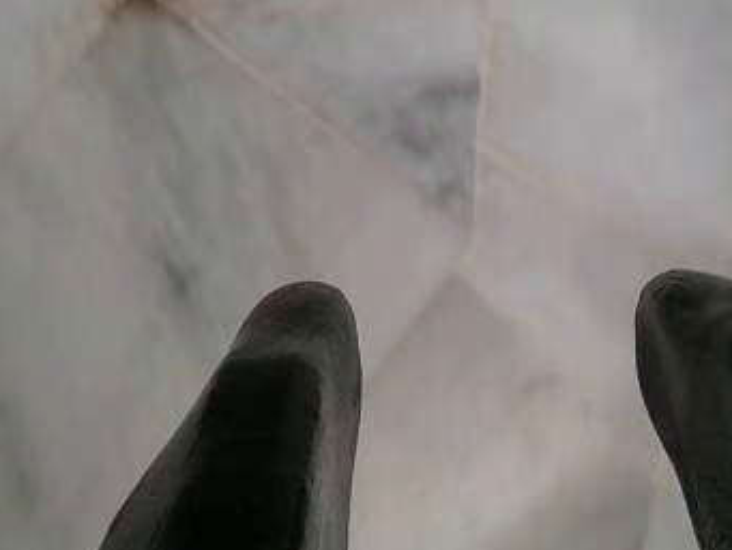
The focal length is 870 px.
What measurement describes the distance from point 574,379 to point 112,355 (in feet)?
1.19

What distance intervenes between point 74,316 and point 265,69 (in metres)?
0.24

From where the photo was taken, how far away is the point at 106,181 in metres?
0.68

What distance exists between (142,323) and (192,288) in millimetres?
47

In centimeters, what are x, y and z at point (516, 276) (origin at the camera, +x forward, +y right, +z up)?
(67.7, 11.8, -0.1)

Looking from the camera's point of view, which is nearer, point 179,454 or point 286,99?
point 179,454

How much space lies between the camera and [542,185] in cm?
67.4

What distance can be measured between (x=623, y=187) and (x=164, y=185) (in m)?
0.36

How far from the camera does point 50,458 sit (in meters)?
0.69

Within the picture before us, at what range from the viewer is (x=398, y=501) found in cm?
68.7

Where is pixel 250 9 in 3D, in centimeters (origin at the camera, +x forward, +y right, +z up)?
(67.2, -9.2, 20.8)

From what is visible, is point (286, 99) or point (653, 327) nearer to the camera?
point (653, 327)

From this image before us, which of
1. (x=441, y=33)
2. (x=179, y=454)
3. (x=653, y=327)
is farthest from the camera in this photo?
(x=441, y=33)

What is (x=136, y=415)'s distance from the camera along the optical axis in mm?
682

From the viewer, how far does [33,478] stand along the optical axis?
2.249 ft

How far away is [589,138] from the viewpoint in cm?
67.2

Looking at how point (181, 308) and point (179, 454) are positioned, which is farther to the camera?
point (181, 308)

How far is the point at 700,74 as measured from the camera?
0.67 meters

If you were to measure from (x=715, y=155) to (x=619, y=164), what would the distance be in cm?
8.0

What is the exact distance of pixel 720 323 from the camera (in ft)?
0.26

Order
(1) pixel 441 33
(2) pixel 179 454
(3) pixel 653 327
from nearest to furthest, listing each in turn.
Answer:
(2) pixel 179 454, (3) pixel 653 327, (1) pixel 441 33

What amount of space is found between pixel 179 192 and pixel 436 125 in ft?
0.68

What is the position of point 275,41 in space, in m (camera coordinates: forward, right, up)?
(0.672, -0.072, 0.183)
